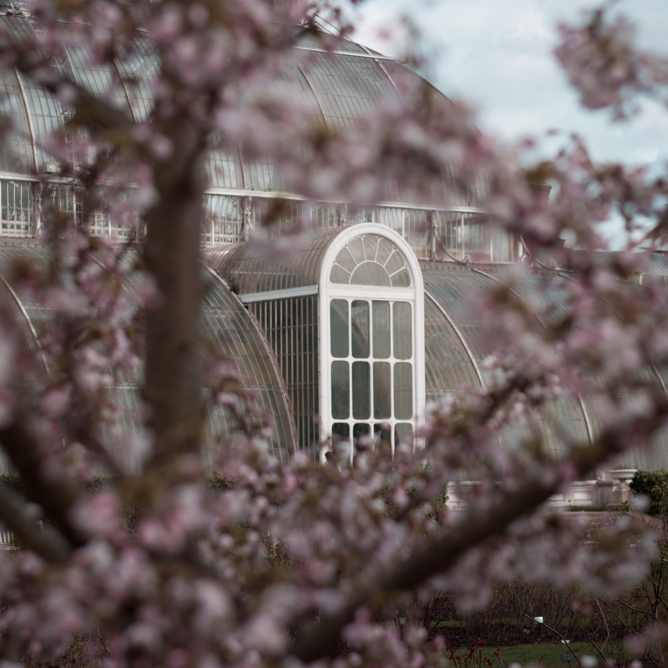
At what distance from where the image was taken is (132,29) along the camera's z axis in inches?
257

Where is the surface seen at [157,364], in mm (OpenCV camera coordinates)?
(-542, 95, 6246)

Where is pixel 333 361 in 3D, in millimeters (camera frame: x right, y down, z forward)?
(-5, 543, 40125)

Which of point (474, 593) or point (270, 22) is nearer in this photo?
point (270, 22)

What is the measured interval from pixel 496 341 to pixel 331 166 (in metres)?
0.68

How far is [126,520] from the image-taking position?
2295 cm

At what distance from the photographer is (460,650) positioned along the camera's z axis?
24141 millimetres

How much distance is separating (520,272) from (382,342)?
3552 centimetres

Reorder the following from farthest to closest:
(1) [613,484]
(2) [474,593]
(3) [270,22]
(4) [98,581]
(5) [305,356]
(1) [613,484]
(5) [305,356]
(2) [474,593]
(3) [270,22]
(4) [98,581]

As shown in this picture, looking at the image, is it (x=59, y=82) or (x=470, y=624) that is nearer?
(x=59, y=82)

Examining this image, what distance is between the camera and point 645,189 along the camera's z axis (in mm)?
7789

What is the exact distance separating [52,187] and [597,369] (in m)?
4.00

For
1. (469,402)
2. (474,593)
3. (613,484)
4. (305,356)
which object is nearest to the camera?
(474,593)

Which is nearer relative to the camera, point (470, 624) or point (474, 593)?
point (474, 593)

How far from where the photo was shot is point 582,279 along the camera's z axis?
661cm

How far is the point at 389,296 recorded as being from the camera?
41.8m

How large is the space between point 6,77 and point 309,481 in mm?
39062

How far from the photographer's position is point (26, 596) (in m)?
5.91

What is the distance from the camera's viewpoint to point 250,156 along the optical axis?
574 cm

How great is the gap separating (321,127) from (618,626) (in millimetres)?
19650

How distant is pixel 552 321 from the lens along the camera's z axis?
7.21 meters

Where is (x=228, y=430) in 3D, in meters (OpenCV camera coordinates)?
(-0.44, 0.40, 8.53)

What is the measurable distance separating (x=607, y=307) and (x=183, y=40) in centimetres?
157
